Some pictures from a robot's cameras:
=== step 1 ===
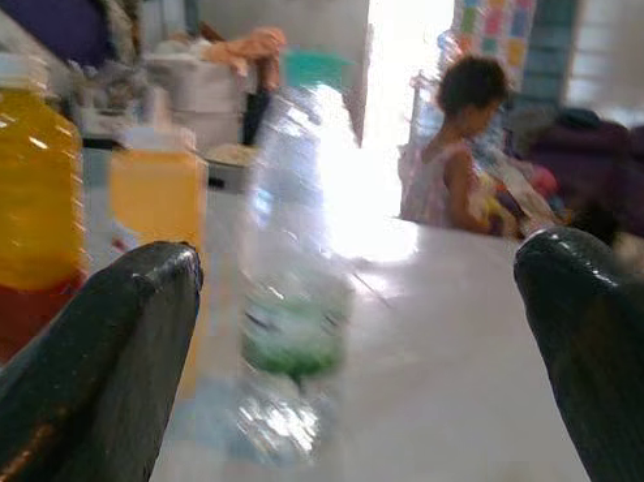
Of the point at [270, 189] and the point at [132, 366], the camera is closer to the point at [132, 366].
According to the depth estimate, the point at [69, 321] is 67 mm from the camera.
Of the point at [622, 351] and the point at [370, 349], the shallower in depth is the point at [622, 351].
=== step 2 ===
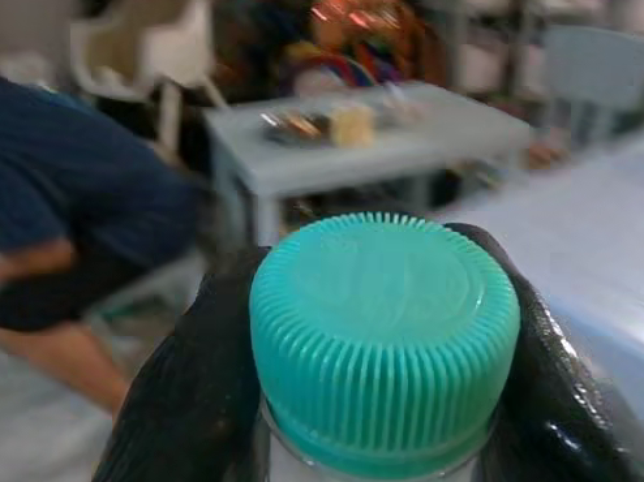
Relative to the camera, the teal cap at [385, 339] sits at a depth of 58 mm.
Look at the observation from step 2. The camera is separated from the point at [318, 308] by 62 mm.
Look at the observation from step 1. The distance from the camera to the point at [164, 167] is 278 mm.
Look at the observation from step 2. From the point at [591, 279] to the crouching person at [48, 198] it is 837 mm.
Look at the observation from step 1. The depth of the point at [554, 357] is 87 mm.
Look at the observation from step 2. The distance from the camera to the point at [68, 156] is 864 mm.
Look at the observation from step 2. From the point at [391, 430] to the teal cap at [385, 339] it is 10 mm.
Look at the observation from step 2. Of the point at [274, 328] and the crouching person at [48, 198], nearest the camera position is the point at [274, 328].
